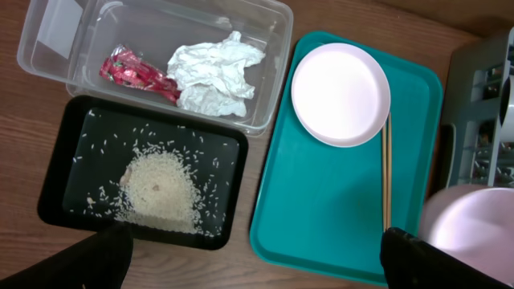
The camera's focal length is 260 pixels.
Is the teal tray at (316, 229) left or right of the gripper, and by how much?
right 0.104 m
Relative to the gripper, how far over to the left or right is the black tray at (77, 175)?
left 0.278 m
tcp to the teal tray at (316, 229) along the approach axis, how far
roughly 0.276 m
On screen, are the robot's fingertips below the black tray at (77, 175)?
yes
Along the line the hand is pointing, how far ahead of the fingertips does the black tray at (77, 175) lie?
roughly 0.266 m
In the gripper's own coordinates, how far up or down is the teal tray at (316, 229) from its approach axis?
down 0.263 m
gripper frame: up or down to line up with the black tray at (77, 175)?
down
